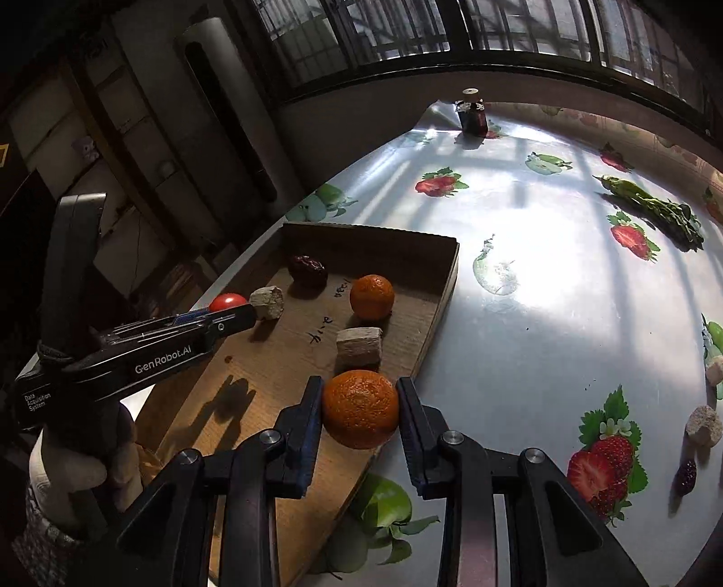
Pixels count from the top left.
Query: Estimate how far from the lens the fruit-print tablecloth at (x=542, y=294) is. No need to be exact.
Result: approx. 19cm
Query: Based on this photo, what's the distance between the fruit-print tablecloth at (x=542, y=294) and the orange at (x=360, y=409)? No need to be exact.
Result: approx. 18cm
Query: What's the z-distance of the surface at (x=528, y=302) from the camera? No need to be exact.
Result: approx. 19cm
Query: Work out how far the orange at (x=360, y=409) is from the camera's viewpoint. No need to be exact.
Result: approx. 10cm
